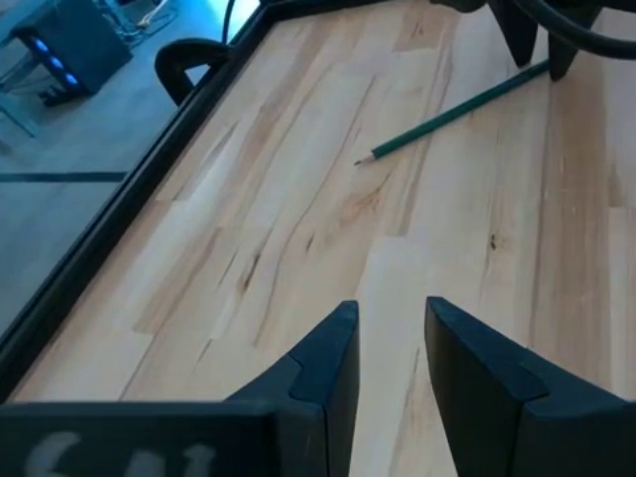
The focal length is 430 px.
Which has the larger depth value, the spot at pixel (298,280) or the spot at pixel (251,64)? Answer in a sentence.
Out of the spot at pixel (298,280) and the spot at pixel (251,64), the one further from the camera is the spot at pixel (251,64).
Which has the larger depth value, the spot at pixel (404,199) or the spot at pixel (192,131)? Answer in a sentence.
Out of the spot at pixel (404,199) and the spot at pixel (192,131), the one further from the camera is the spot at pixel (192,131).
Which has the larger depth value, the spot at pixel (367,39) or the spot at pixel (285,206)? Answer in a sentence.
Out of the spot at pixel (367,39) and the spot at pixel (285,206), the one further from the camera is the spot at pixel (367,39).
What's the depth of the spot at pixel (16,387) in this frame (metres)? Answer in a sentence.
The camera sees the spot at pixel (16,387) at a depth of 0.313 m.
Length of the straight line joining the spot at pixel (367,39) and the spot at pixel (16,387) (metres)? Answer in a sentence.
The distance of the spot at pixel (367,39) from the spot at pixel (16,387) is about 0.426 m.
Compute the norm of the vector from the spot at pixel (251,64) to the spot at pixel (404,199). (in metres) Answer in a sentence.
The segment joining the spot at pixel (251,64) and the spot at pixel (404,199) has a length of 0.306 m.
